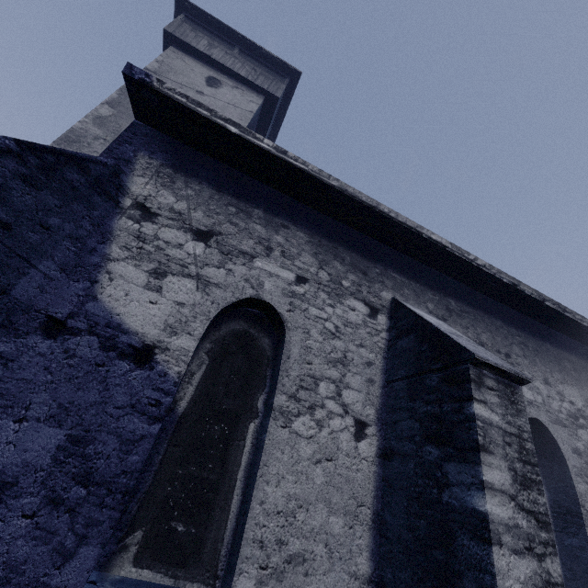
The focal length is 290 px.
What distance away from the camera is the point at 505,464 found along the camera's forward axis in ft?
7.49

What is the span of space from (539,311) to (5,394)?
705cm

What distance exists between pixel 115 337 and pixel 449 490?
3.15 m

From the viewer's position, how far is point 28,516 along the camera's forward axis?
2.05m

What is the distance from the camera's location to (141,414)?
8.36 ft

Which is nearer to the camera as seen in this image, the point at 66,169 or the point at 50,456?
the point at 50,456

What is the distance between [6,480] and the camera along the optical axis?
6.86 feet

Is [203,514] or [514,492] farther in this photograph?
[203,514]

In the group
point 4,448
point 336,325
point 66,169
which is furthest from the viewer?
point 336,325

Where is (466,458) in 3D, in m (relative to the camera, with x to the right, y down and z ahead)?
(1.36, 1.30, 2.33)

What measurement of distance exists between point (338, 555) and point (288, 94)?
1269cm

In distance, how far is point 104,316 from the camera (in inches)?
109

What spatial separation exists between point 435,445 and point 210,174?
406cm

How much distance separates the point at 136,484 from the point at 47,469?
2.33ft

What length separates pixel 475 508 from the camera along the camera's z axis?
2.12 metres

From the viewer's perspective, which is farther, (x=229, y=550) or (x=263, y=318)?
(x=263, y=318)

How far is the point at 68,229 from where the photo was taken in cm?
283

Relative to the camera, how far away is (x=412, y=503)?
8.63ft

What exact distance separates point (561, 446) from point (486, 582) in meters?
3.56

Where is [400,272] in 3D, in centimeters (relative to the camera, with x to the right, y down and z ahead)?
(165, -34, 456)

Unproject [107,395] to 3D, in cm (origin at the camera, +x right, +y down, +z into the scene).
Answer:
(-159, 87, 252)

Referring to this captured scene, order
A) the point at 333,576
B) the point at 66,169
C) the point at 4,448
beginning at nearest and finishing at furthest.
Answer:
the point at 4,448
the point at 333,576
the point at 66,169

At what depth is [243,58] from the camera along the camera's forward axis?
968cm
